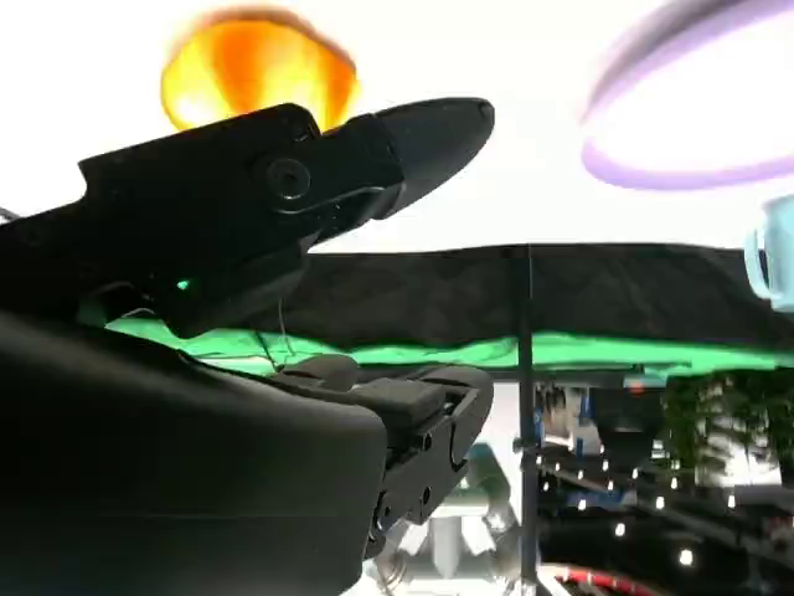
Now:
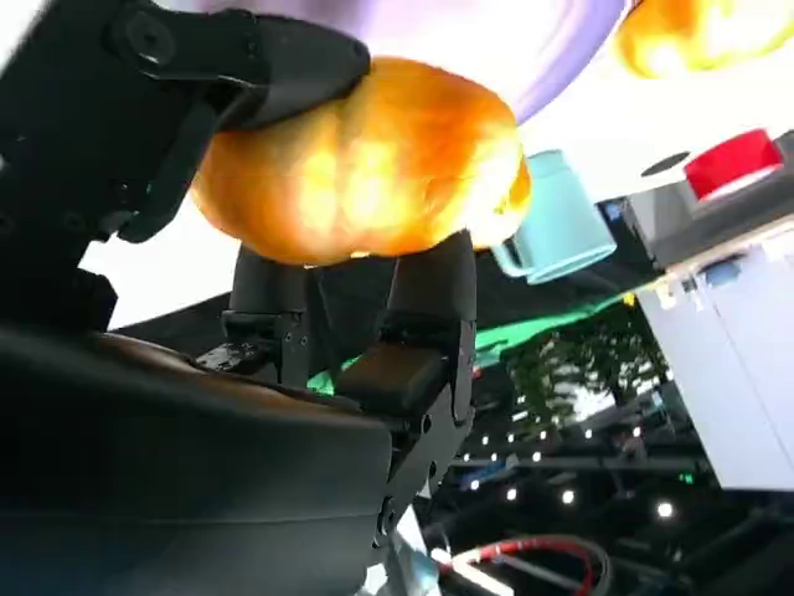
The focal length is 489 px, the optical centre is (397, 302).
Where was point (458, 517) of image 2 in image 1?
[556, 529]
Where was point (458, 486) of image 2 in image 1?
[564, 499]
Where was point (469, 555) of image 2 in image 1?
[557, 570]
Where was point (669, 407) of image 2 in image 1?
out of view
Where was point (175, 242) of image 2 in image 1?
[485, 194]
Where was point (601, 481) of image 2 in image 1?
[729, 557]
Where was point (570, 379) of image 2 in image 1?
[730, 435]
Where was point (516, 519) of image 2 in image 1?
[619, 556]
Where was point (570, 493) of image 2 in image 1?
[688, 555]
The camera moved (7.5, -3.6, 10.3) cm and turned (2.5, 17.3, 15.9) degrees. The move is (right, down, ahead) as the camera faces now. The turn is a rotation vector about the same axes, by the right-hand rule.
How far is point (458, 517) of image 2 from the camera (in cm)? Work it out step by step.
Match in image 1: (556, 529)
Lens distortion: small
Without the rotation = (556, 529) rotated by (-2.5, -17.3, -15.9) degrees = (462, 509)
Parallax in y = 509 - 517 = -8 px, too small to triangulate
Estimated depth ~ 486.7 cm
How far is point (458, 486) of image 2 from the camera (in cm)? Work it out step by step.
Match in image 1: (564, 499)
Lens distortion: small
Without the rotation = (564, 499) rotated by (-2.5, -17.3, -15.9) degrees = (460, 478)
Parallax in y = 478 - 486 = -8 px, too small to triangulate
Estimated depth ~ 491.7 cm
